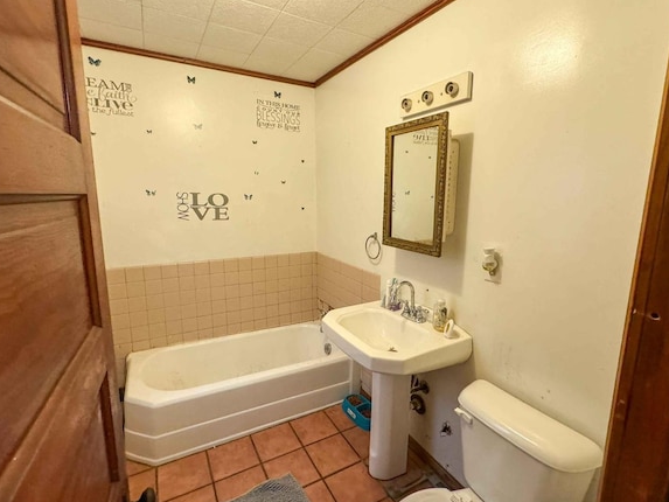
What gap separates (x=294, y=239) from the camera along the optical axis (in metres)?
2.83

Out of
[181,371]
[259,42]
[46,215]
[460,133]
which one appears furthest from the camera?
[181,371]

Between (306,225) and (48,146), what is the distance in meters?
2.40

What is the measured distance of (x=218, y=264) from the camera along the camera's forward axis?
2578mm

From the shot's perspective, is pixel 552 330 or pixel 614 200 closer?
pixel 614 200

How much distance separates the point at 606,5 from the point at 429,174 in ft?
2.65

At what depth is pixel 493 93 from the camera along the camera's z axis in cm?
135

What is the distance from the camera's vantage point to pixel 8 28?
0.38 metres

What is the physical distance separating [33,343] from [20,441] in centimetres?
10

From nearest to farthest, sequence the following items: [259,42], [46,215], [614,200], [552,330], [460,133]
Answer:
1. [46,215]
2. [614,200]
3. [552,330]
4. [460,133]
5. [259,42]

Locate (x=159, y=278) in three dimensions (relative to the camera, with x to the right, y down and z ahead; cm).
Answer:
(-123, 19, 240)

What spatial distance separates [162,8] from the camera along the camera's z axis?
5.47 feet

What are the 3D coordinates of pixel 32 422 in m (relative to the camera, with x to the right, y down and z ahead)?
(-0.32, 0.18, 0.36)

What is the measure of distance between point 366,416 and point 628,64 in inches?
84.1

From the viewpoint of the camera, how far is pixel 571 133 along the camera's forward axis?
110 centimetres

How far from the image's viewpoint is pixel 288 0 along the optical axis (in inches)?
62.0

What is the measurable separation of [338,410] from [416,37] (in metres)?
2.30

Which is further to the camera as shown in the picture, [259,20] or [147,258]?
[147,258]

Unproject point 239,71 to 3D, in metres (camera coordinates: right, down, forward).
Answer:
(-0.68, -1.30, 2.43)

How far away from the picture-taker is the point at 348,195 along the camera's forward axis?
7.83 ft

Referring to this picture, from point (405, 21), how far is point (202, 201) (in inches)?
68.2

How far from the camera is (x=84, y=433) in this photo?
0.53m

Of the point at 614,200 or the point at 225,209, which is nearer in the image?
the point at 614,200
